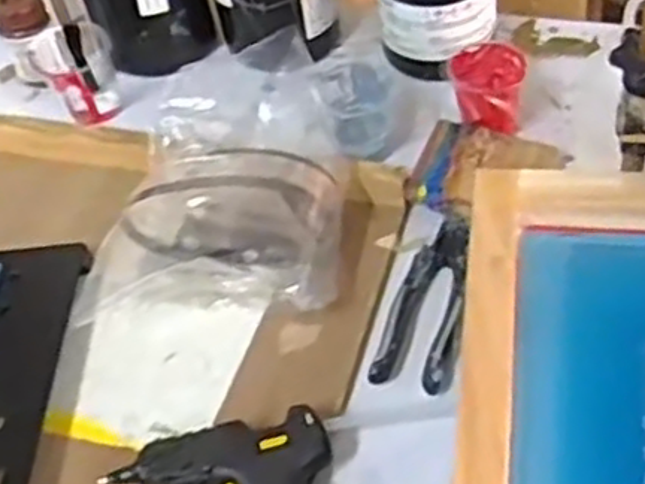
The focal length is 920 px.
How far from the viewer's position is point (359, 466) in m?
0.629

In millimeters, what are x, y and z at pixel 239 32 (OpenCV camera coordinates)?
(-73, -197, 880)

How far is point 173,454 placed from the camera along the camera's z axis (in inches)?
23.99

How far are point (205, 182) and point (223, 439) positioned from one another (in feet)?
0.661

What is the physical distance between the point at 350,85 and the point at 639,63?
30.1cm

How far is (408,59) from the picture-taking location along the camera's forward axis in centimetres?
86.8

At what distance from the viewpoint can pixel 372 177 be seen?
29.32 inches

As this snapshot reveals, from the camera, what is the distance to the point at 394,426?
0.644 m

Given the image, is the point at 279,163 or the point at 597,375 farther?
the point at 279,163

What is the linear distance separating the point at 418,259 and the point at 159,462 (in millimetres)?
232

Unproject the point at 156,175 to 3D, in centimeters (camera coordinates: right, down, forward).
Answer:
(-12.4, -5.3, 75.5)

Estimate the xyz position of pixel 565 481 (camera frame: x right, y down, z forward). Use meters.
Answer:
(0.132, 0.130, 0.491)

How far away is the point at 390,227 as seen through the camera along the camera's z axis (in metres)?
0.744

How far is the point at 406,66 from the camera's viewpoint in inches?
34.56

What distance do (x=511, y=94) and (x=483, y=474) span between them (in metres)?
0.376

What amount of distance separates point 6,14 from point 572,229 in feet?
1.856

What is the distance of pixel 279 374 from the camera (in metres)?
0.671

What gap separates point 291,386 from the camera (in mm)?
663

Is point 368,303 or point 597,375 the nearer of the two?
point 597,375

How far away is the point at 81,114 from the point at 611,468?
581 mm
